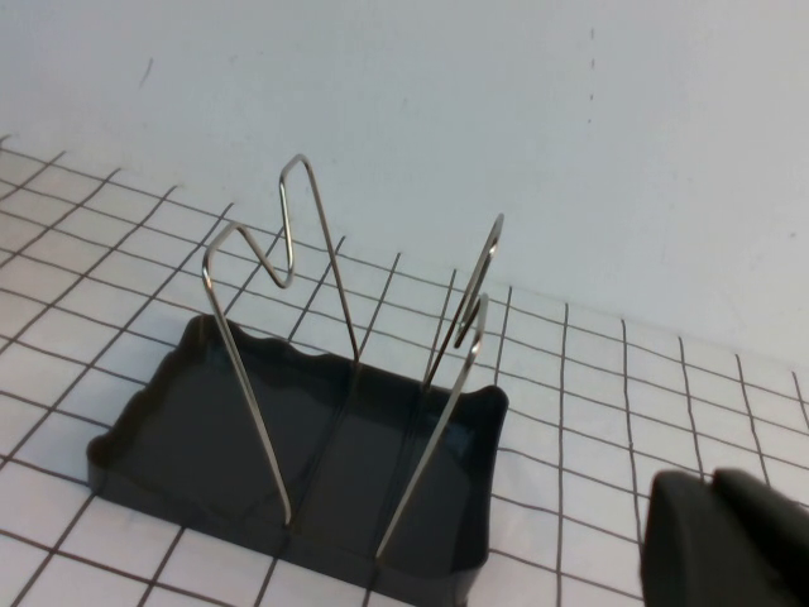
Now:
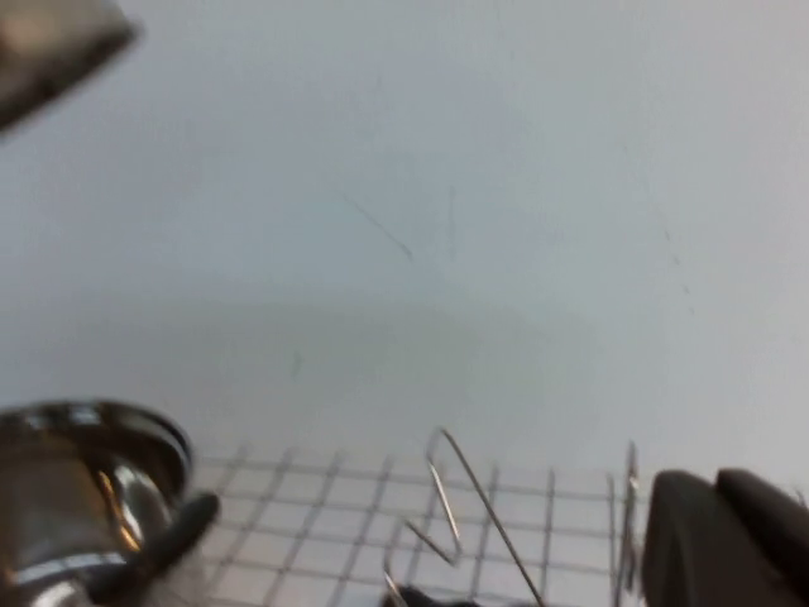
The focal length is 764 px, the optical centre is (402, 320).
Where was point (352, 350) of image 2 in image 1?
[212, 61]
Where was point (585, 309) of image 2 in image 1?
[482, 79]
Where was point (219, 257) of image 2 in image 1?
out of view
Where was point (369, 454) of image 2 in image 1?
[209, 189]
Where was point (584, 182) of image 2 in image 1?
out of view
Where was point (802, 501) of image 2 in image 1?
[625, 328]
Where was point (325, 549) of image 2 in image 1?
[137, 267]
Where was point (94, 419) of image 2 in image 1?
out of view
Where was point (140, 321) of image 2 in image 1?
out of view
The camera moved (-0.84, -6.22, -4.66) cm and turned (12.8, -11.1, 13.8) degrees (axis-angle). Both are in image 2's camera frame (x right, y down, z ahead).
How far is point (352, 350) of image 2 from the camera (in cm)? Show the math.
In image 1: (212, 61)
Lens distortion: small
Without the rotation = (212, 61) rotated by (-12.8, 11.1, -13.8) degrees = (336, 276)
Disparity in y = 276 − 350 = -74 px
Pixels from centre = 276 − 320 = -44 px
Depth = (focal length × move down − pixels from centre × move ahead) / disparity = (764 × (-6.22) − (-44) × (-4.66)) / (-74) = (-4752.08 − 205.04) / (-74) = -4957.12 / (-74) = 67.0 cm
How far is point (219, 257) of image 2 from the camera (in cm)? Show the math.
In image 1: out of view, so can't triangulate
Depth ≈ 67.1 cm
